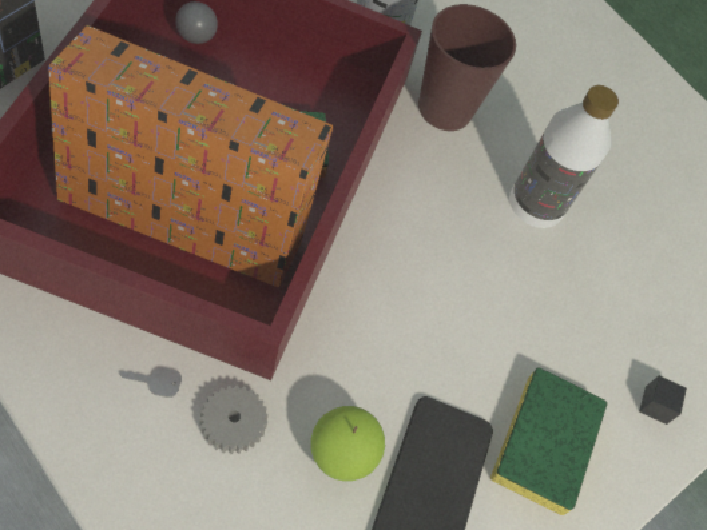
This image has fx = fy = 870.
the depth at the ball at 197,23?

92.3cm

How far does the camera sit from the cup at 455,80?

88.2cm

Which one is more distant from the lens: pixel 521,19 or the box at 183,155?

pixel 521,19

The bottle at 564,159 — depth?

82.3cm

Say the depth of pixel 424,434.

77.0cm

